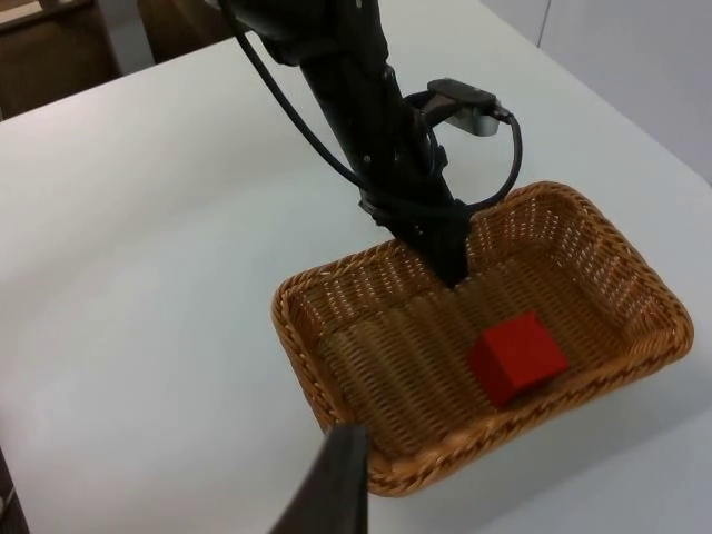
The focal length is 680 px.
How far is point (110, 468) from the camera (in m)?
0.520
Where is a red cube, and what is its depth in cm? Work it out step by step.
Pixel: (515, 357)
Endpoints: (477, 377), (551, 335)
Apparent size = sqrt((551 - 477)^2 + (377 - 335)^2) = 85 px
Real size ≈ 6.6 cm
Distance = focal length * real size / apparent size = 680 * 6.6 / 85 = 52.8 cm
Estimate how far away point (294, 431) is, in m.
0.539
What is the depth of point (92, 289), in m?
0.615
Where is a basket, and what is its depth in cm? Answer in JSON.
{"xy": [401, 472], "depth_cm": 47.1}
